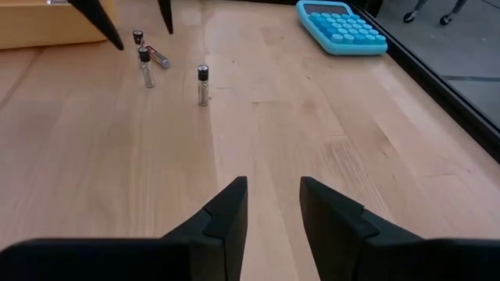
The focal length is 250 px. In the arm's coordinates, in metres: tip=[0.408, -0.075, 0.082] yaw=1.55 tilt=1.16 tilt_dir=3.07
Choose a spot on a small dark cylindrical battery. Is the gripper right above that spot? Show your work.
Small dark cylindrical battery: at (204, 97)
Where the gripper would land: (252, 260)
Gap right in the picture ≈ -0.051 m
Gap up in the picture ≈ 0.153 m
Picture right, in the arm's axes = (cos(yaw), sin(yaw)) = (cos(1.55), sin(1.55)) = (0.021, 1.000)
Picture up, in the arm's axes = (-sin(yaw), cos(yaw)) = (-1.000, 0.021)
Move = gap right × picture right + gap up × picture up = -0.051 × (0.021, 1.000) + 0.153 × (-1.000, 0.021) = (-0.154, -0.048) m
New position = tip + move = (0.408, -0.075) + (-0.154, -0.048) = (0.254, -0.123) m
Length of the move = √((-0.154)² + (-0.048)²) = 0.161 m
Lined up (within 0.02 m)? 0.161 ≥ 0.02, so no
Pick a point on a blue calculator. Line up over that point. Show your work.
Blue calculator: at (346, 36)
Where the gripper would land: (252, 260)
Gap right in the picture ≈ 0.137 m
Gap up in the picture ≈ 0.309 m
Picture right, in the arm's axes = (cos(yaw), sin(yaw)) = (cos(1.55), sin(1.55)) = (0.021, 1.000)
Picture up, in the arm's axes = (-sin(yaw), cos(yaw)) = (-1.000, 0.021)
Move = gap right × picture right + gap up × picture up = 0.137 × (0.021, 1.000) + 0.309 × (-1.000, 0.021) = (-0.306, 0.143) m
New position = tip + move = (0.408, -0.075) + (-0.306, 0.143) = (0.102, 0.068) m
Length of the move = √((-0.306)² + 0.143²) = 0.338 m
Lined up before the move (within 0.02 m)? 0.338 ≥ 0.02, so no
